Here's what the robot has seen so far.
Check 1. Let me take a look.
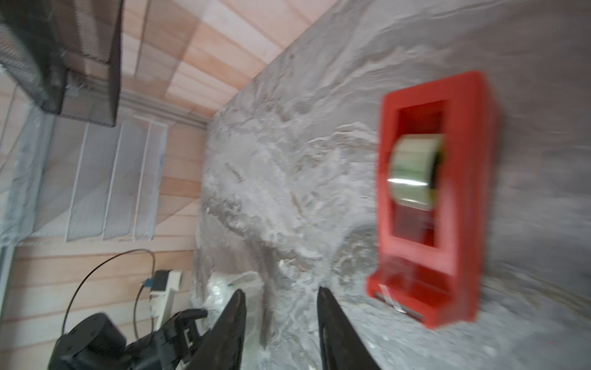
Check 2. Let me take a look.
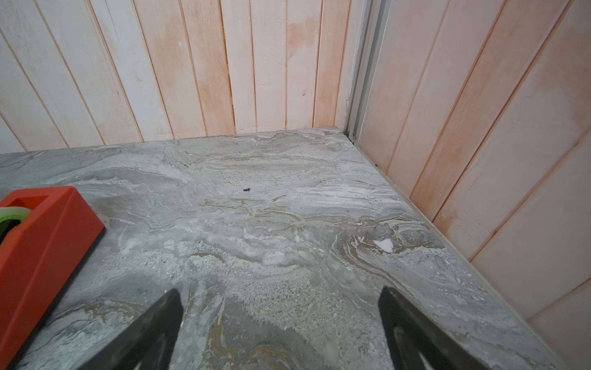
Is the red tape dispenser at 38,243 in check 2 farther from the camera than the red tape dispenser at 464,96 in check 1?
Yes.
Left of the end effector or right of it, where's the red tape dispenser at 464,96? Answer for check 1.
Right.
